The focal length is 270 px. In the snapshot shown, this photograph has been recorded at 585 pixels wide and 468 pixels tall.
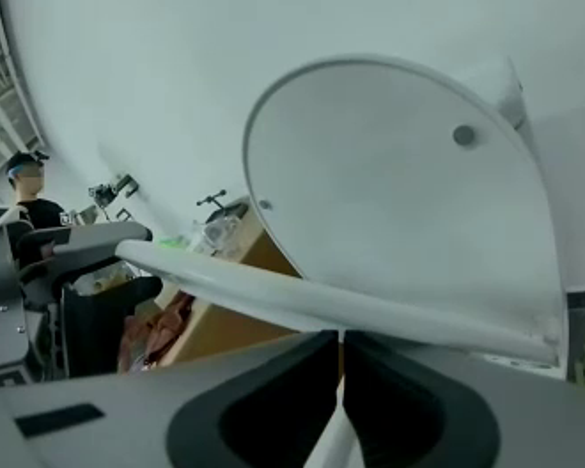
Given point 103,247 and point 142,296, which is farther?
point 142,296

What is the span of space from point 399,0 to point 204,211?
3.534 ft

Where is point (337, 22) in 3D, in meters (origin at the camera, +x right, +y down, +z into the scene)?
(0.057, -0.313, 0.319)

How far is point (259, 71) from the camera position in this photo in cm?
46.9

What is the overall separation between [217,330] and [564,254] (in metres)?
0.695

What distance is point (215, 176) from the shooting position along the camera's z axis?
0.879 m

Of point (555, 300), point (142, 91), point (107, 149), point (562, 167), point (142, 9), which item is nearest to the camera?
point (555, 300)

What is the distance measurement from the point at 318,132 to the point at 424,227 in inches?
5.26

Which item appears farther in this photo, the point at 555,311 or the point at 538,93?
the point at 538,93

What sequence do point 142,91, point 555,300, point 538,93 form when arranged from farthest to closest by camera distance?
point 142,91
point 538,93
point 555,300

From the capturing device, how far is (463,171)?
0.167 metres

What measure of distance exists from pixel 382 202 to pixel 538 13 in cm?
30.8

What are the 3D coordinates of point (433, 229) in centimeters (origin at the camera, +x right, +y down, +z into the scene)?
(12.9, -0.2, 22.5)

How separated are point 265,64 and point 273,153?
0.283 meters

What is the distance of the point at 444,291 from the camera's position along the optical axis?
274 mm

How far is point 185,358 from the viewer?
423 mm

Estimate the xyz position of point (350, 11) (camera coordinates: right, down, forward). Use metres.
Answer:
(0.072, -0.316, 0.297)

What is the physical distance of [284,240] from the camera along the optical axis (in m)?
0.411

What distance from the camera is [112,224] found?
0.691 ft

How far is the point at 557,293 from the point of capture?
0.175 meters

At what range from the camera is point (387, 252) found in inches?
11.37

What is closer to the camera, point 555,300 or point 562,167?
point 555,300

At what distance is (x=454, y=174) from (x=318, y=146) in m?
0.126
